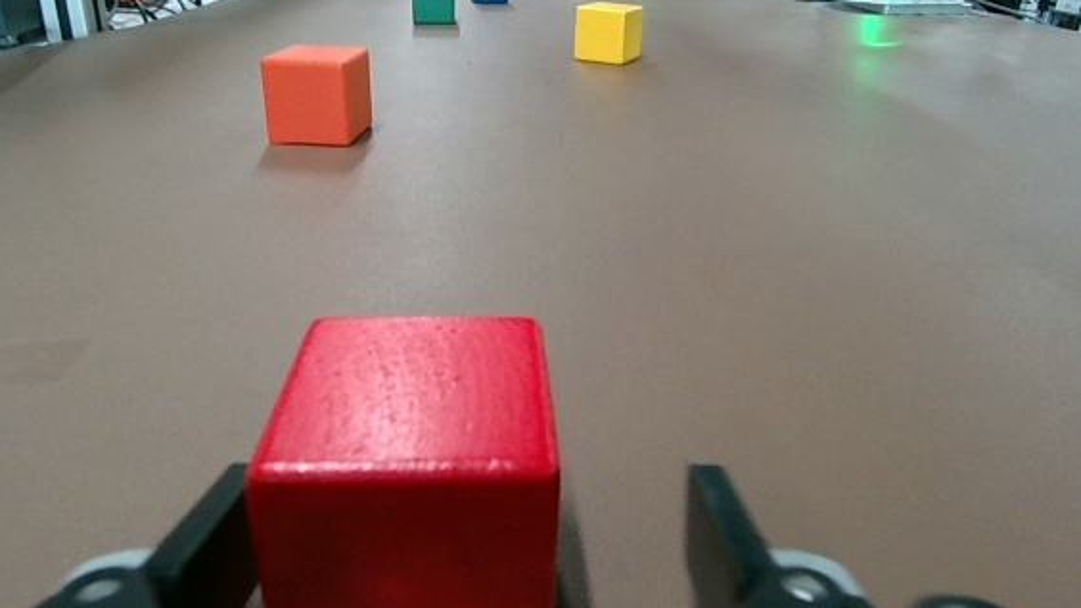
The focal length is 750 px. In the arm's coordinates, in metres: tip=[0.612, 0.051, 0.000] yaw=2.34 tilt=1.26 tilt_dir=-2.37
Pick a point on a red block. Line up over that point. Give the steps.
Red block: at (401, 476)
Where the gripper would land: (478, 483)
Gap right in the picture ≈ -0.009 m
Gap up in the picture ≈ -0.040 m
Picture right, in the arm's axes = (cos(yaw), sin(yaw)) = (cos(2.34), sin(2.34)) = (-0.696, 0.718)
Picture up, in the arm's axes = (-sin(yaw), cos(yaw)) = (-0.718, -0.696)
Move = gap right · picture right + gap up · picture up = -0.009 · (-0.696, 0.718) + (-0.040) · (-0.718, -0.696) = (0.035, 0.021) m
New position = tip + move = (0.612, 0.051) + (0.035, 0.021) = (0.647, 0.072) m
Length of the move = √(0.035² + 0.021²) = 0.041 m
Lined up before the move (within 0.02 m)? 0.041 ≥ 0.02, so no
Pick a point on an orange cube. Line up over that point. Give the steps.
Orange cube: at (317, 87)
Where the gripper would land: (478, 483)
Gap right in the picture ≈ -0.108 m
Gap up in the picture ≈ 0.285 m
Picture right, in the arm's axes = (cos(yaw), sin(yaw)) = (cos(2.34), sin(2.34)) = (-0.696, 0.718)
Picture up, in the arm's axes = (-sin(yaw), cos(yaw)) = (-0.718, -0.696)
Move = gap right · picture right + gap up · picture up = -0.108 · (-0.696, 0.718) + 0.285 · (-0.718, -0.696) = (-0.129, -0.276) m
New position = tip + move = (0.612, 0.051) + (-0.129, -0.276) = (0.483, -0.225) m
Length of the move = √((-0.129)² + (-0.276)²) = 0.305 m
Lined up before the move (within 0.02 m)? 0.305 ≥ 0.02, so no
